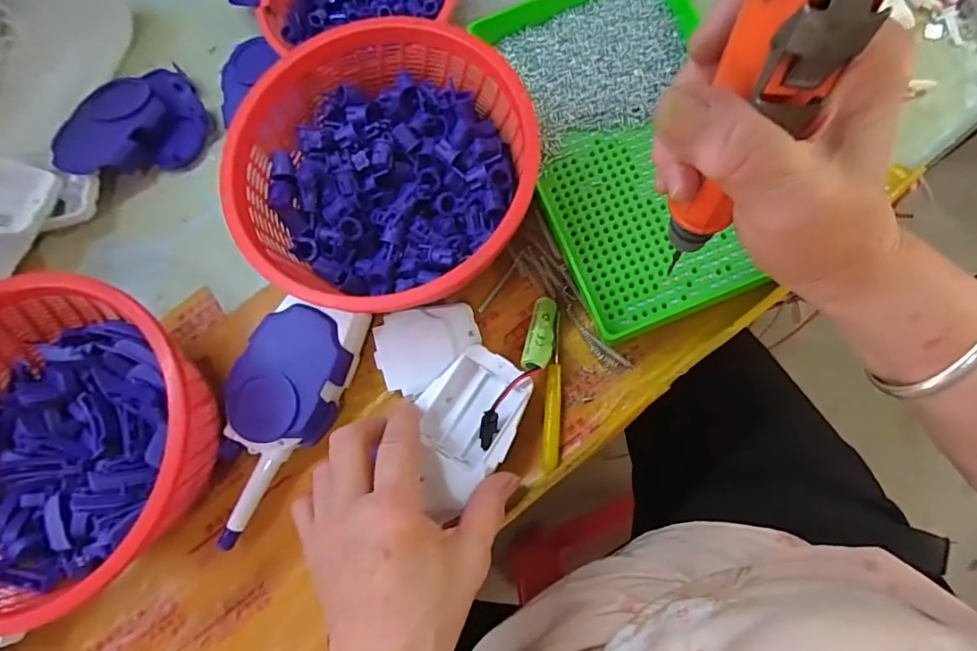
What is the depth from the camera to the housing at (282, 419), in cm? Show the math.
Opposite edges: (319, 307), (220, 549)
True span across the view ~ 16.5 cm
Span in pixels = sqrt((319 - 220)**2 + (549 - 307)**2) = 261 px
Focal length ~ 510 px
Depth = focal length * true span / span in pixels = 510 * 16.5 / 261 = 32.2 cm
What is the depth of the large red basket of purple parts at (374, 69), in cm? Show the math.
Opposite edges: (220, 164), (540, 164)
True span across the view ~ 20.6 cm
Span in pixels = 540 - 220 = 320 px
Depth = focal length * true span / span in pixels = 510 * 20.6 / 320 = 32.8 cm
